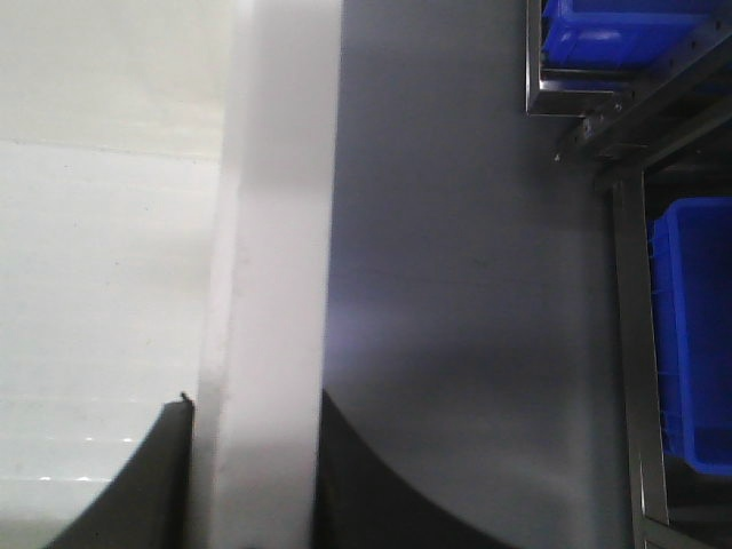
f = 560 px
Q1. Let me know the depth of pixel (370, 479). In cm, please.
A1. approx. 7.9 centimeters

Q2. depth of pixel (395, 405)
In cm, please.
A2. approx. 97.4 centimeters

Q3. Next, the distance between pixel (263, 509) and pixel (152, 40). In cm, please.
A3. approx. 21.8 centimeters

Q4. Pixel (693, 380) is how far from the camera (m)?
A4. approx. 1.037 meters

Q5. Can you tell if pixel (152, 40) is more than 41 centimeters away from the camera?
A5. no

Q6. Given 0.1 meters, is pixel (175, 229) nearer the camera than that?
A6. no

